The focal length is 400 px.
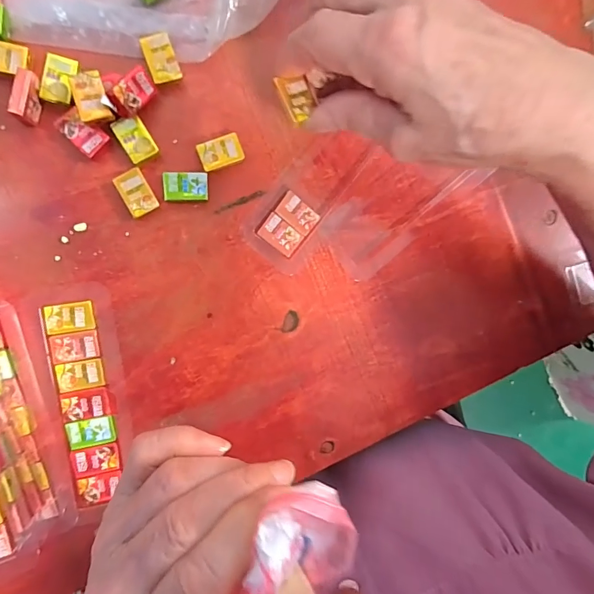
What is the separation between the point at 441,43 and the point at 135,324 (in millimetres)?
212

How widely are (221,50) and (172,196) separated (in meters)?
0.10

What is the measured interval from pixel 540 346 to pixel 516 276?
56mm

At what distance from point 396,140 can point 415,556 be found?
0.22 metres

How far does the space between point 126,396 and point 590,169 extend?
266 millimetres

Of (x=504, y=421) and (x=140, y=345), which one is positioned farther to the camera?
(x=504, y=421)

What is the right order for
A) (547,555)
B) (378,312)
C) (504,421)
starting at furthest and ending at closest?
(504,421), (378,312), (547,555)

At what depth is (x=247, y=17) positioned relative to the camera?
9.49 inches

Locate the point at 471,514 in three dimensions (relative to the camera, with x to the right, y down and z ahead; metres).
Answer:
(0.101, 0.125, 0.230)

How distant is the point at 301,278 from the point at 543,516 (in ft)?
0.63

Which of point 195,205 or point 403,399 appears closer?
point 195,205

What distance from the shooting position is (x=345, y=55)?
0.17 metres

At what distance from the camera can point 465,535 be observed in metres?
0.22

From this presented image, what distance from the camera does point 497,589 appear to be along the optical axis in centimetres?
19.6

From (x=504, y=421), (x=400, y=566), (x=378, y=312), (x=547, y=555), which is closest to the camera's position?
(x=547, y=555)

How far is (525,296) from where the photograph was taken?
287 millimetres

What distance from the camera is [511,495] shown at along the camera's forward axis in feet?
0.78

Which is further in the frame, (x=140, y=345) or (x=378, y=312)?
(x=378, y=312)

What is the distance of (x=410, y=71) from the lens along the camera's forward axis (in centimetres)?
15.7

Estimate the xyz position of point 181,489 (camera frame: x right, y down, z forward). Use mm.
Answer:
(-44, 73, 152)

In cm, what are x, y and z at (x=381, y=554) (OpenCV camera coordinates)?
(4.9, 15.1, 23.4)

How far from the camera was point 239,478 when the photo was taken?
0.501 ft

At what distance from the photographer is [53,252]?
235mm
